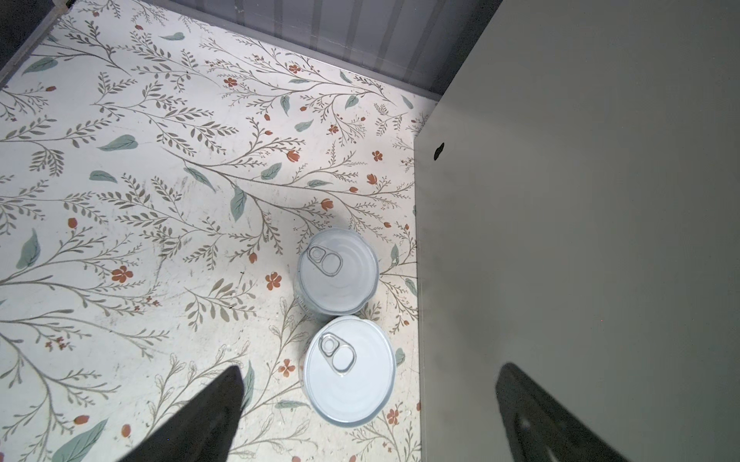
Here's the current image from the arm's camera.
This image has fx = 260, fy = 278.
Q1. Give the depth of point (278, 171) relative to the camera.
a: 194 mm b: 516 mm c: 316 mm d: 119 mm
A1. c

Q2. How far away does point (252, 16) sit from the point where this was shot?
a: 624 mm b: 402 mm
A2. b

Q3. Please report the distance between the lens and point (655, 286).
a: 110 mm b: 69 mm c: 175 mm d: 43 mm
A3. a

Q4. What's the camera depth reading for point (429, 397)?
a: 138 mm b: 255 mm
A4. b

Q5. Looking at this photo, what's the depth of point (496, 393)?
a: 96 mm b: 30 mm c: 172 mm d: 53 mm
A5. a

Q6. Report the point-to-point distance between point (655, 286) and point (183, 223).
a: 61 mm b: 347 mm c: 194 mm d: 109 mm
A6. b

